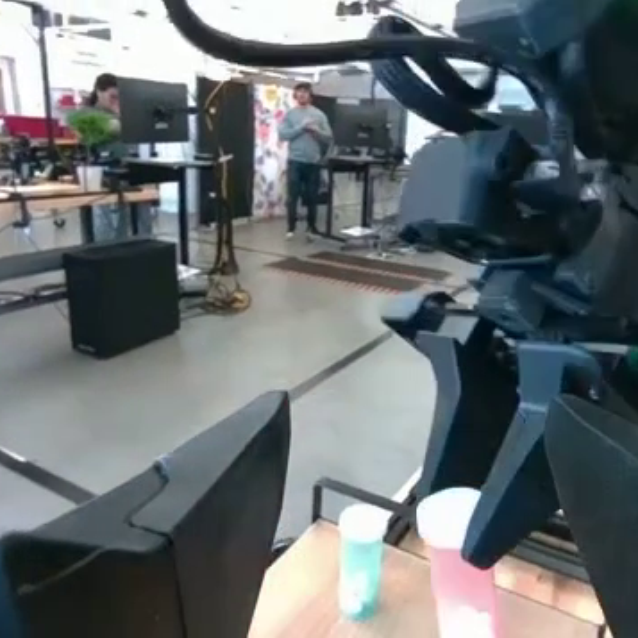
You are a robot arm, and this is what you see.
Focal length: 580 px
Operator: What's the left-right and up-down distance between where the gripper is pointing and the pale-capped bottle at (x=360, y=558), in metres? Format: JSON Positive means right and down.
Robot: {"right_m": -0.020, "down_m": 0.185}
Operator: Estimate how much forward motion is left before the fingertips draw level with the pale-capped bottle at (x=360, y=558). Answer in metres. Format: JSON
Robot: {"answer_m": 0.167}
